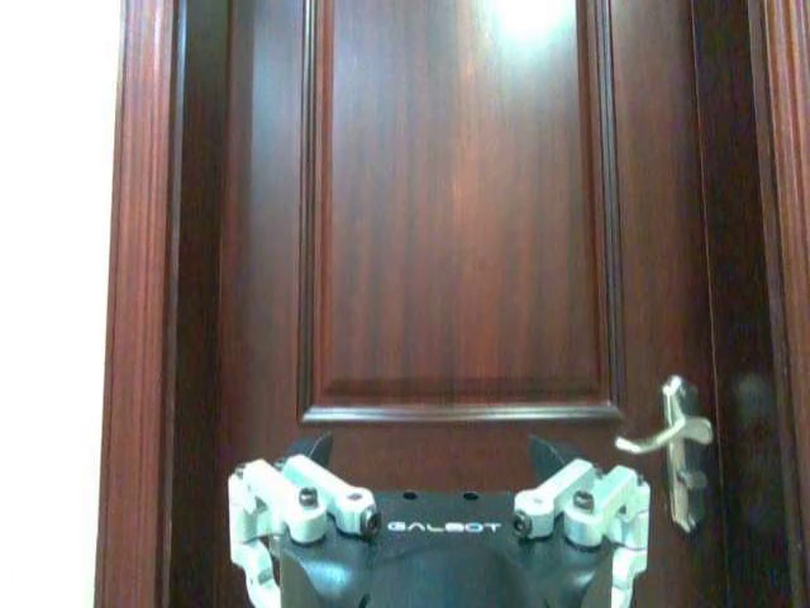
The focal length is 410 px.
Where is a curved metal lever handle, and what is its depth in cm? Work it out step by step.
Pixel: (692, 427)
Endpoints: (615, 442), (710, 427)
Size in pixels = √((710 − 615)² + (442 − 427)²) = 96 px
Real size ≈ 11.3 cm
Distance = focal length × real size / size in pixels = 410 × 11.3 / 96 = 48.3 cm
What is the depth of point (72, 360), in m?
0.52
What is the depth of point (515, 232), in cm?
57.4
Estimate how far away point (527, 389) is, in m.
0.56
